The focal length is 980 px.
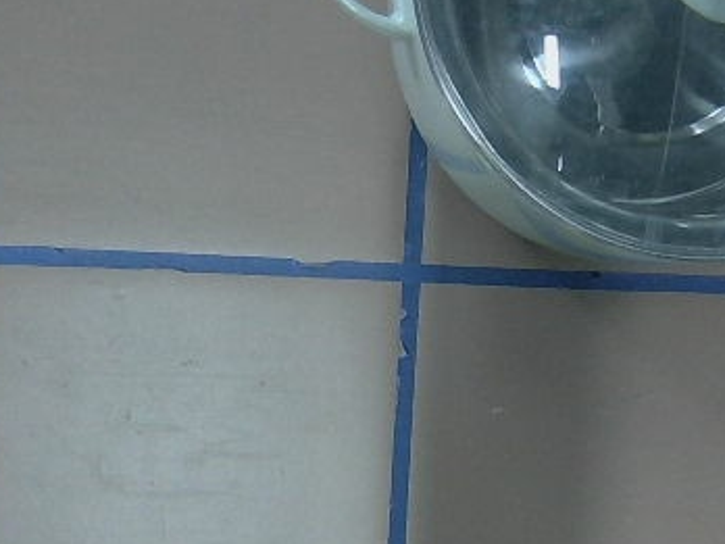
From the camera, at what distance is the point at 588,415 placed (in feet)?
1.743

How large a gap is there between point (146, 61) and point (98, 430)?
199 mm

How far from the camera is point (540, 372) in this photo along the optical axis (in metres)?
0.530

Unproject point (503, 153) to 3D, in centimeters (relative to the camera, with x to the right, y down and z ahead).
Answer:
(5.6, -4.7, 39.5)

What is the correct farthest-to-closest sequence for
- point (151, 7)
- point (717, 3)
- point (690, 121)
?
point (151, 7) → point (690, 121) → point (717, 3)

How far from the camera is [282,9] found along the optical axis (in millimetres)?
517

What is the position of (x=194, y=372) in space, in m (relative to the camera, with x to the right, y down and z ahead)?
(-0.091, 0.055, 0.531)

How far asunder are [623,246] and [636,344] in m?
0.160

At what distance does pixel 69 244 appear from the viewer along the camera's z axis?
0.526 meters

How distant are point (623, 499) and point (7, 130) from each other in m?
0.388

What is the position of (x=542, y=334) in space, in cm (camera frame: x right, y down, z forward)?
(9.8, 3.4, 52.8)

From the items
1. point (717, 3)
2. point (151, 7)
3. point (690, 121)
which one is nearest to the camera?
point (717, 3)

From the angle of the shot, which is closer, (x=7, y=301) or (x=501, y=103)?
(x=501, y=103)

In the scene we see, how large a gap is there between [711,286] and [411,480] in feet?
0.640

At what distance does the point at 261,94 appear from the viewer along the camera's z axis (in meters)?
0.520

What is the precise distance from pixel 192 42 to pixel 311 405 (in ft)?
0.659

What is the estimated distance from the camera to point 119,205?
1.720 ft

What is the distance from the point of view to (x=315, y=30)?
0.518 m

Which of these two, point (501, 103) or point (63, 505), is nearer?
point (501, 103)

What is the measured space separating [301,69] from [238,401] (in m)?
0.180

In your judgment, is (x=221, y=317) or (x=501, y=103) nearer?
(x=501, y=103)

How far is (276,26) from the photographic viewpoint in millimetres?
518

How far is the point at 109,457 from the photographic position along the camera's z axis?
534mm
